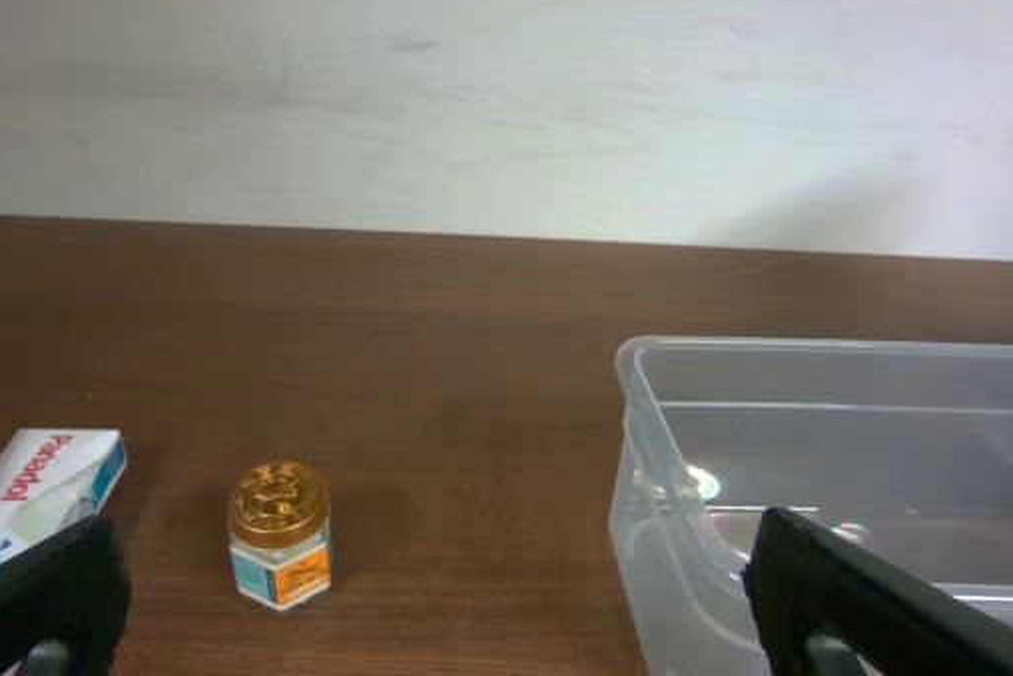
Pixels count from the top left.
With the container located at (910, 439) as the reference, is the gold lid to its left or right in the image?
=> Left.
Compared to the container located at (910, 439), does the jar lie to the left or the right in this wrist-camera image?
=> Left.
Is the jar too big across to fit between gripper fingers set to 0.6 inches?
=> Yes.
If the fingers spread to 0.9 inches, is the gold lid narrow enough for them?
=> No.
